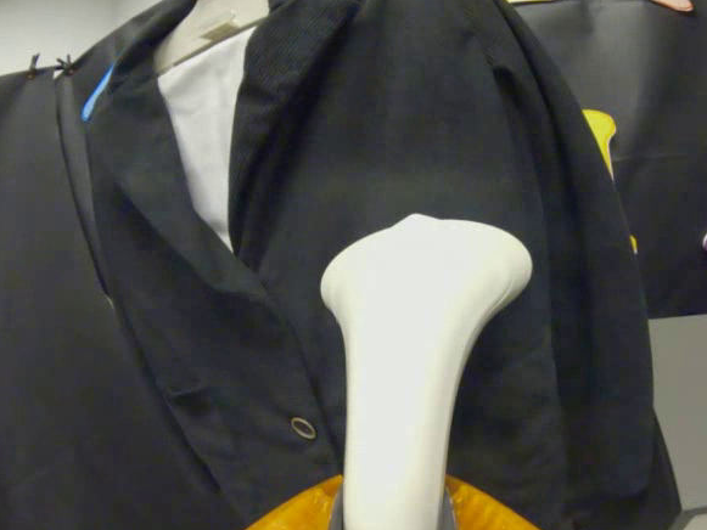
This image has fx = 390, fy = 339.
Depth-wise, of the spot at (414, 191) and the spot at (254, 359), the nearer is the spot at (414, 191).
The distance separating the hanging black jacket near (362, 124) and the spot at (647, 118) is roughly 58.5 centimeters.
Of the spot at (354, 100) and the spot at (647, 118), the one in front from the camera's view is the spot at (354, 100).
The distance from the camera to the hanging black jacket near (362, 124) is 21.6 centimeters.
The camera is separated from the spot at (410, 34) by 20.0 centimeters.
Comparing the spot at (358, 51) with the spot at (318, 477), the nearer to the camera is the spot at (358, 51).
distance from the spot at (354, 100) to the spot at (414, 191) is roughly 7.5 centimeters
